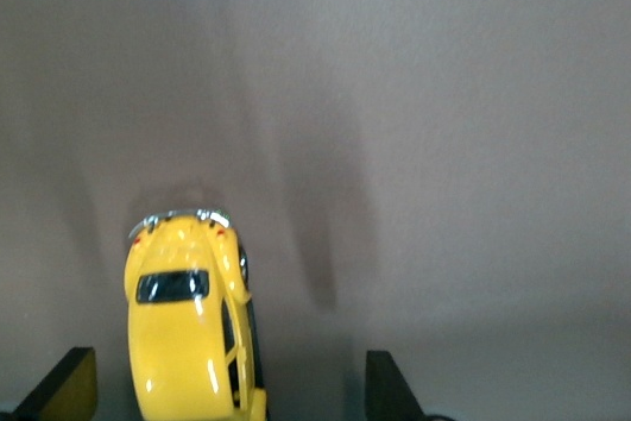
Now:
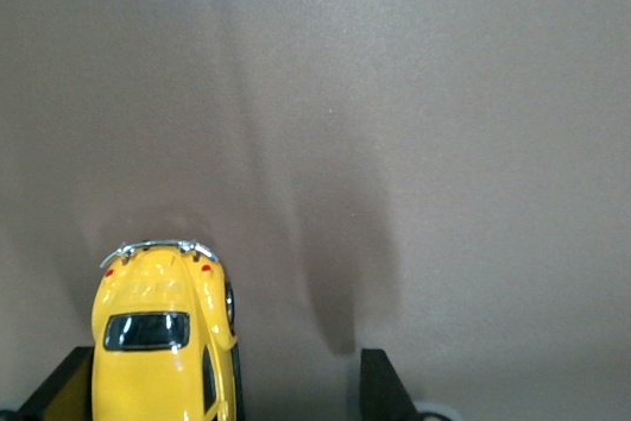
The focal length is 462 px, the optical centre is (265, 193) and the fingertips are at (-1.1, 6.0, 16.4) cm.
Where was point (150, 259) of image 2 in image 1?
[172, 227]
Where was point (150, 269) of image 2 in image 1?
[172, 235]
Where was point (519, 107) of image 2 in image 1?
[510, 89]
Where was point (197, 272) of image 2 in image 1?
[213, 237]
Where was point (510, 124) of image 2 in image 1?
[501, 104]
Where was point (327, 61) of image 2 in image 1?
[335, 51]
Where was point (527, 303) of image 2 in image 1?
[518, 264]
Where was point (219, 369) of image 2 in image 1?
[236, 319]
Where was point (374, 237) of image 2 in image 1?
[376, 207]
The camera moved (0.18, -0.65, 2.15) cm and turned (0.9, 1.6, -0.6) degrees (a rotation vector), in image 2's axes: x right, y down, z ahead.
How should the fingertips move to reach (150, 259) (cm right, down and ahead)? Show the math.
Match in image 1: (172, 227)
Lens distortion: small
Without the rotation = (172, 227) rotated by (-0.9, -1.6, 0.6) degrees = (158, 233)
Disparity in y = 233 − 259 = -26 px
Pixels from centre = 233 − 193 = 40 px
Depth = (focal length × move down − pixels from centre × move ahead) ÷ disparity = (462 × (-0.65) − 40 × 2.15) ÷ (-26) = (-300.3 − 86) ÷ (-26) = -386.3 ÷ (-26) = 14.9 cm
Right of the camera = (x − centre x) × depth ÷ focal length = (150 − 265) × 14.9 ÷ 462 = -3.7 cm
Down from the camera = (y − centre y) × depth ÷ focal length = (259 − 193) × 14.9 ÷ 462 = 2.1 cm
From the fingertips = (right, down, depth) − fingertips = (-3.7, 2.1, 14.9) − (-1.1, 6.0, 16.4) = (-2.6, -3.9, -1.5) cm
Between the fingers? no
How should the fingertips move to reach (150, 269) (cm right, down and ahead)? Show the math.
Match in image 1: (172, 235)
Lens distortion: small
Without the rotation = (172, 235) rotated by (-0.9, -1.6, 0.6) degrees = (158, 242)
Disparity in y = 242 − 269 = -27 px
Pixels from centre = 242 − 193 = 49 px
Depth = (focal length × move down − pixels from centre × move ahead) ÷ disparity = (462 × (-0.65) − 49 × 2.15) ÷ (-27) = (-300.3 − 105.35) ÷ (-27) = -405.65 ÷ (-27) = 15.0 cm
Right of the camera = (x − centre x) × depth ÷ focal length = (150 − 265) × 15.0 ÷ 462 = -3.7 cm
Down from the camera = (y − centre y) × depth ÷ focal length = (269 − 193) × 15.0 ÷ 462 = 2.5 cm
From the fingertips = (right, down, depth) − fingertips = (-3.7, 2.5, 15.0) − (-1.1, 6.0, 16.4) = (-2.6, -3.5, -1.4) cm
Between the fingers? no
